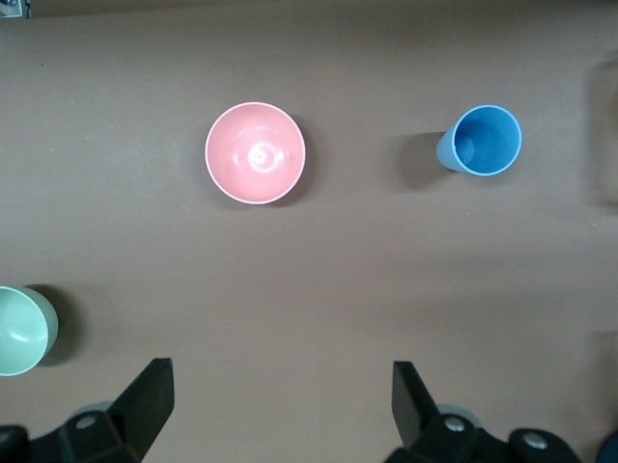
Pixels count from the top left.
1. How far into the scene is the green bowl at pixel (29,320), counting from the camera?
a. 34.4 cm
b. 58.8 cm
b.
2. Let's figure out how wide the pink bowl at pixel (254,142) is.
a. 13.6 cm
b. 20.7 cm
a.
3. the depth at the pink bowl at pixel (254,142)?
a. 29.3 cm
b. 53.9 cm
b.
